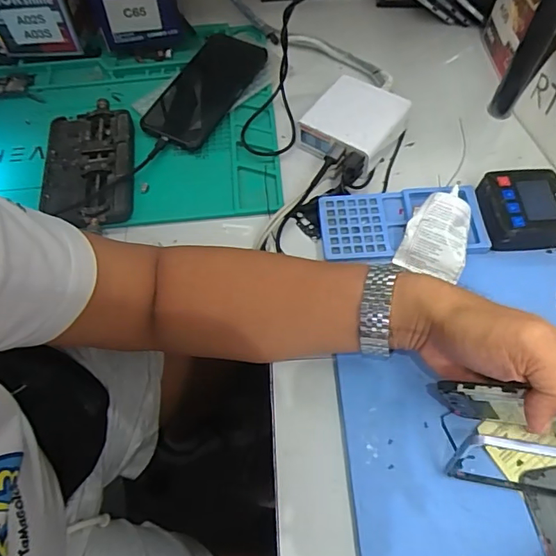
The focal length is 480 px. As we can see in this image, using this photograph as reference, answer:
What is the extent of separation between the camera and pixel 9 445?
0.325 meters

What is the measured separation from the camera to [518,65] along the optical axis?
1.160 feet

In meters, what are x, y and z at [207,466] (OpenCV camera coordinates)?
(-0.152, 0.405, 1.025)

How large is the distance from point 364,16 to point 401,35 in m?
0.056

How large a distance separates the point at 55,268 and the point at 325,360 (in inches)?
8.66

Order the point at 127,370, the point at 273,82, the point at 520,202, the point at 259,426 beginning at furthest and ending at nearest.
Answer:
the point at 259,426, the point at 127,370, the point at 273,82, the point at 520,202

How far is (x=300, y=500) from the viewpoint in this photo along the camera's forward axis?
13.89 inches

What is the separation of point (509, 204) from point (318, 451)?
10.67 inches

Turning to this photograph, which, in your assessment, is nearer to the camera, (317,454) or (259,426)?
(317,454)

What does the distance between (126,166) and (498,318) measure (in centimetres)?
38.1

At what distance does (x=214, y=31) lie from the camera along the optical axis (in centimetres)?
59.3

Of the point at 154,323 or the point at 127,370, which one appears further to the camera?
the point at 127,370

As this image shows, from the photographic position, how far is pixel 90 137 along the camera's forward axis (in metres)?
0.520

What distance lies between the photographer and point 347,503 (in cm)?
34.9

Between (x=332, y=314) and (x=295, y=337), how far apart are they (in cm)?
3.8

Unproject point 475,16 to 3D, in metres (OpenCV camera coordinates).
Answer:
(0.240, -0.318, 0.579)

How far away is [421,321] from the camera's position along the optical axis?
31.4cm

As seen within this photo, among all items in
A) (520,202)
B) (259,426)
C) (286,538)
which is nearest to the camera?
(286,538)

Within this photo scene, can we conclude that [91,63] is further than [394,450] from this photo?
Yes

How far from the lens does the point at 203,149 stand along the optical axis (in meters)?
0.515

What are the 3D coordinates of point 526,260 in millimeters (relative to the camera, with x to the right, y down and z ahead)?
(226, -16, 433)

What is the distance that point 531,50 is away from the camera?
341 millimetres

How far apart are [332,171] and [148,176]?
0.628ft
